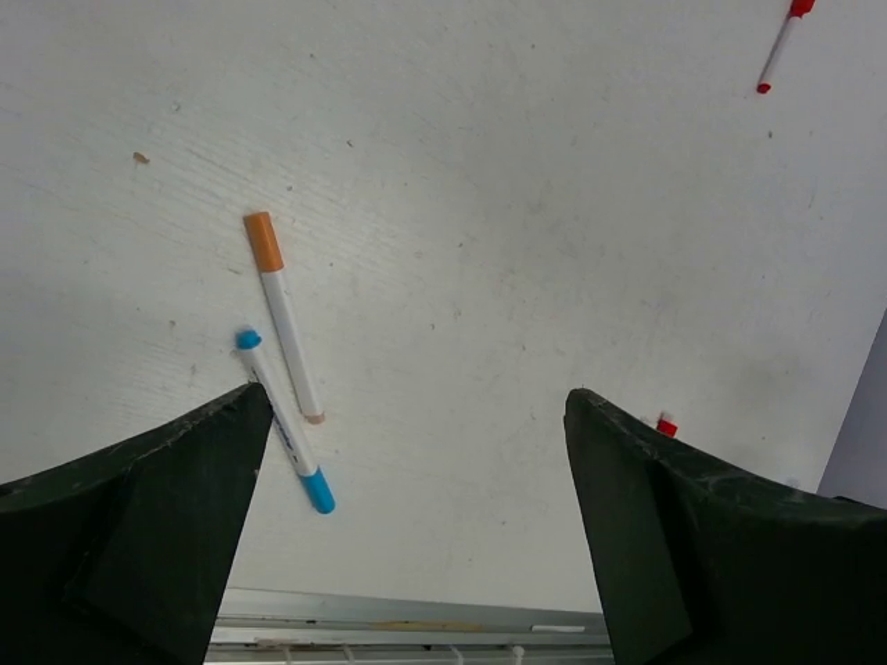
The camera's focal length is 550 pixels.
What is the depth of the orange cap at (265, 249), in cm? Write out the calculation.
Real size ≈ 2.9 cm
Edges: (255, 214), (271, 270)
Size in pixels = √((271 - 255)² + (270 - 214)²) = 58 px
Distance from the camera = focal length · real size / size in pixels = 550 · 2.9 / 58 = 27.5 cm
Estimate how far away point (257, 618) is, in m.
0.338
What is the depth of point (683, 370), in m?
0.507
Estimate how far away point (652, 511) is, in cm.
8.9
